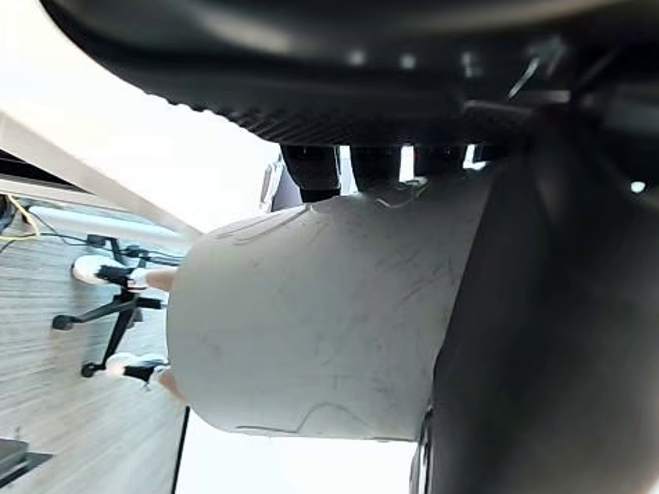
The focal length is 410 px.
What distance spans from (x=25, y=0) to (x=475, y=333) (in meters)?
0.236

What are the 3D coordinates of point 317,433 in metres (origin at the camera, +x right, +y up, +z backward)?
(-0.002, -0.039, -0.088)

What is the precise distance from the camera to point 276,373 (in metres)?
0.090

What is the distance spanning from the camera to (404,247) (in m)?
0.079

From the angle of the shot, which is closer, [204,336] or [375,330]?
[375,330]

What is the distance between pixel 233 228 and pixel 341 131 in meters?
0.045

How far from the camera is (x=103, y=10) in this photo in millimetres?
50

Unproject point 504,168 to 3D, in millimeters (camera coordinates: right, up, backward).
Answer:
(25, 11, -57)

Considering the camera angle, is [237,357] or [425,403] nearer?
[425,403]

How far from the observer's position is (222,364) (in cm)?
9.9

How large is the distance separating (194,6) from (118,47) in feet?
0.042

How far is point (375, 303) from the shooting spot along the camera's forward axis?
79 millimetres

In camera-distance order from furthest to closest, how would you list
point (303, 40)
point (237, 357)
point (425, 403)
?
point (237, 357) > point (425, 403) > point (303, 40)

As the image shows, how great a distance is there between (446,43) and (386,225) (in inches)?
1.66

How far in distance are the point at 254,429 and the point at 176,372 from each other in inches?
0.96

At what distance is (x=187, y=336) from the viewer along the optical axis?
104mm

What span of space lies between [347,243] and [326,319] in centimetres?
1.6

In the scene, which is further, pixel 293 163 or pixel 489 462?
pixel 293 163

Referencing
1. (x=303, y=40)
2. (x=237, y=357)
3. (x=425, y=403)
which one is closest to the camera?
(x=303, y=40)

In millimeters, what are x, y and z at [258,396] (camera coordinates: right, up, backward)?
(-15, -33, -94)

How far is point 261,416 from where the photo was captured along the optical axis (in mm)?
96

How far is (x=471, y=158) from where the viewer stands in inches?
3.71

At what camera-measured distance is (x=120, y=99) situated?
28.9 centimetres
